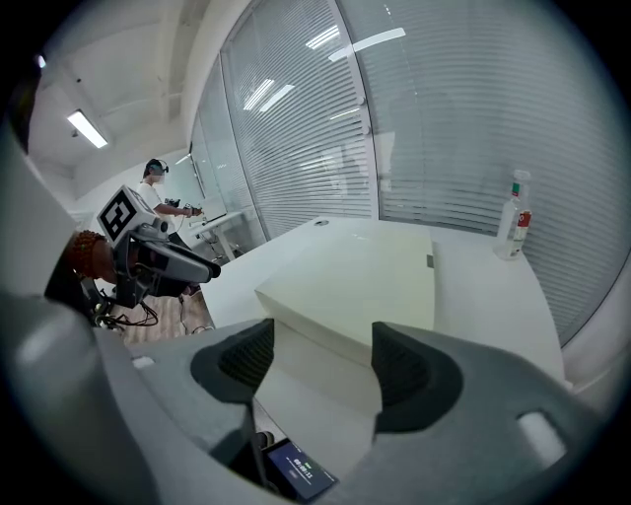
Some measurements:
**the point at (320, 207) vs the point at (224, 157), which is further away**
point at (224, 157)

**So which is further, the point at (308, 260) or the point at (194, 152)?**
point at (194, 152)

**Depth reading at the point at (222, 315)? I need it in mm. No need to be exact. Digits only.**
258

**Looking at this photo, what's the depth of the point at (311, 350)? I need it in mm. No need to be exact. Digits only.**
177

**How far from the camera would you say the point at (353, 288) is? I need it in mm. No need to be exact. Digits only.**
189

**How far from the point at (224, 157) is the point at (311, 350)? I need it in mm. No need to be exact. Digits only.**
1793

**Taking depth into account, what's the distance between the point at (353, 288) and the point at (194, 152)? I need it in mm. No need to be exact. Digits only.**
3727

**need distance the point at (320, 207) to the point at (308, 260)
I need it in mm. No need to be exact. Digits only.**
552

